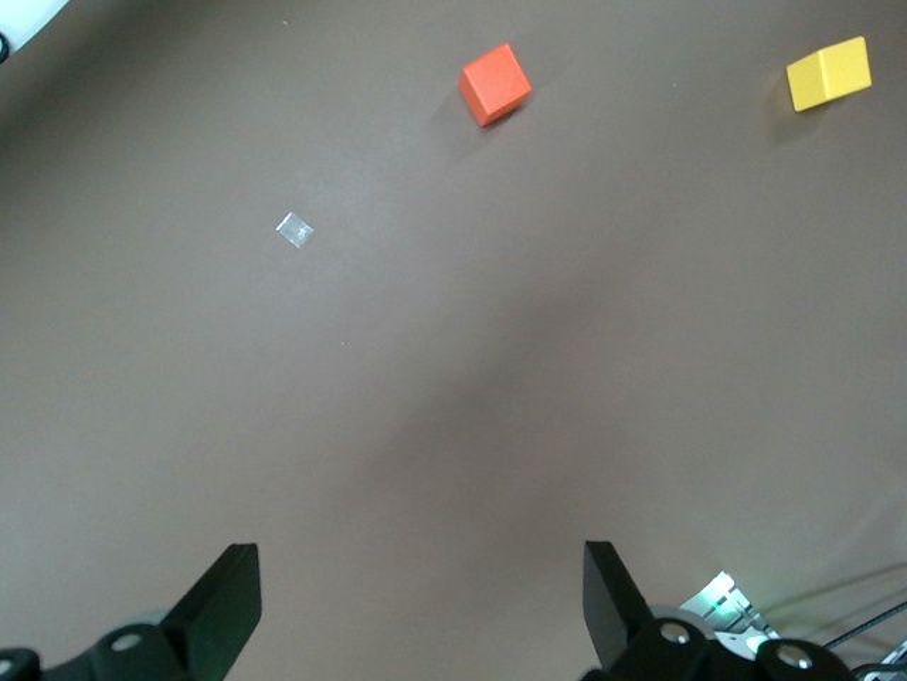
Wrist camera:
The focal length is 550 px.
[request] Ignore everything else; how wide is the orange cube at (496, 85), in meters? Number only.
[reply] 0.059
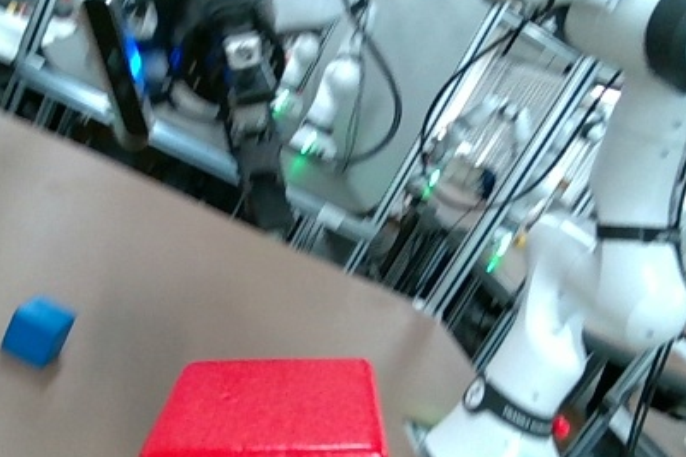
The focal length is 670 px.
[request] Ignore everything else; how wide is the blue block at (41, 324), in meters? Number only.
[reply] 0.057
